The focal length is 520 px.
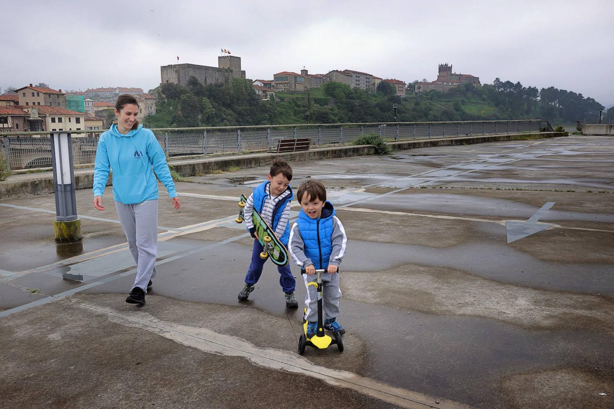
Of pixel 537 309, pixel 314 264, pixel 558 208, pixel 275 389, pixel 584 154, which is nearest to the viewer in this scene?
pixel 275 389

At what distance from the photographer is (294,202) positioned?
9688mm

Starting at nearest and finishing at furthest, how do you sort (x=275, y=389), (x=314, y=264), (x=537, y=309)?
(x=275, y=389) → (x=314, y=264) → (x=537, y=309)

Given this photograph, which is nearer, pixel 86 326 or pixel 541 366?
pixel 541 366

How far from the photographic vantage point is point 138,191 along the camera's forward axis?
4.52m

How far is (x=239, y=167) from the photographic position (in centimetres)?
1672

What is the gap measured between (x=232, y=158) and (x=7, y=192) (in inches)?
279

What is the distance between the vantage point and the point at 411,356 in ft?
11.4

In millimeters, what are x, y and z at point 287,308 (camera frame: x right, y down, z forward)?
(-164, 883, 4449)

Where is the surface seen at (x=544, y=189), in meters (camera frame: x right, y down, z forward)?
(5.13, -0.33, 11.31)

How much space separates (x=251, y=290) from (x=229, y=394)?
5.44 feet

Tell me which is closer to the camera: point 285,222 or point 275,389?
point 275,389

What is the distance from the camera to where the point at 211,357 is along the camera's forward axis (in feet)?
11.5

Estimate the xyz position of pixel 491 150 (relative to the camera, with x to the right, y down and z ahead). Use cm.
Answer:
(916, -268, 2602)

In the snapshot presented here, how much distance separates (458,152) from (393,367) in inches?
874

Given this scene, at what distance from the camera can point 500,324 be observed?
13.2 ft

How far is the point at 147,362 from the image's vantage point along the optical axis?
11.3 feet

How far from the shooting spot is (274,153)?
1892 centimetres

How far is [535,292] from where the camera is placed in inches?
185

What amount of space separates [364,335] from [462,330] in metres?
0.74

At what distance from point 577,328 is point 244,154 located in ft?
52.5

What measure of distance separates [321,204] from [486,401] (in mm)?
1523
